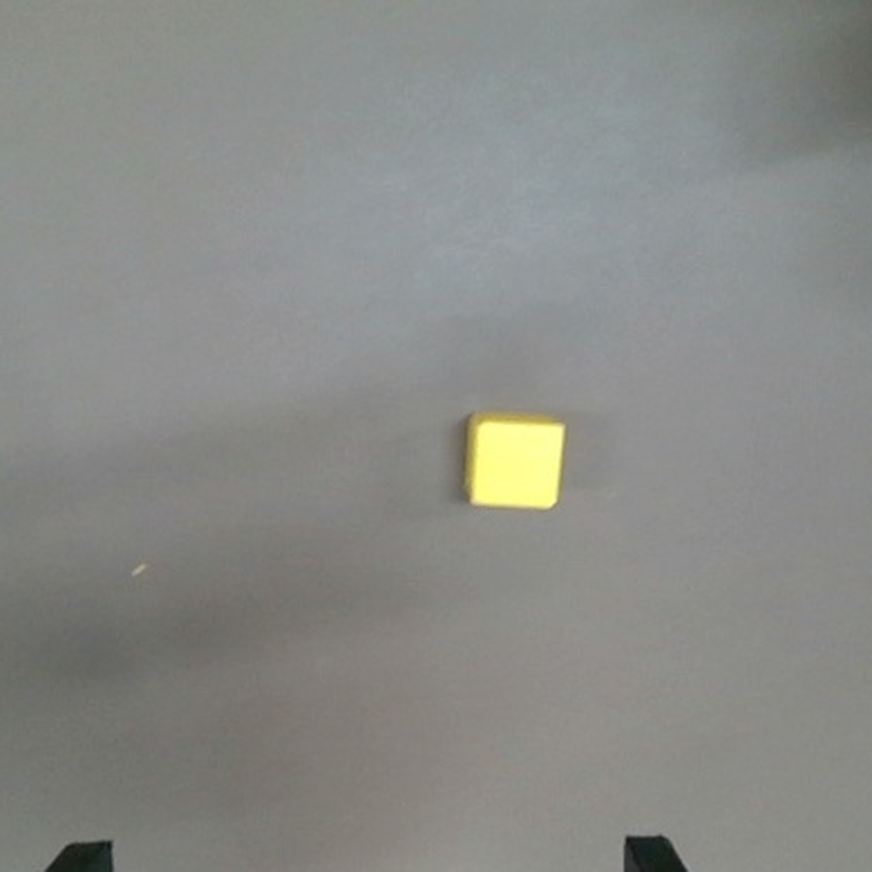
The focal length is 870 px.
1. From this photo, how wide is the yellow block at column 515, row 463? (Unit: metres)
Just about 0.059 m.
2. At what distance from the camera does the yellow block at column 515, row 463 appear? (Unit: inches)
That's 20.1 in.
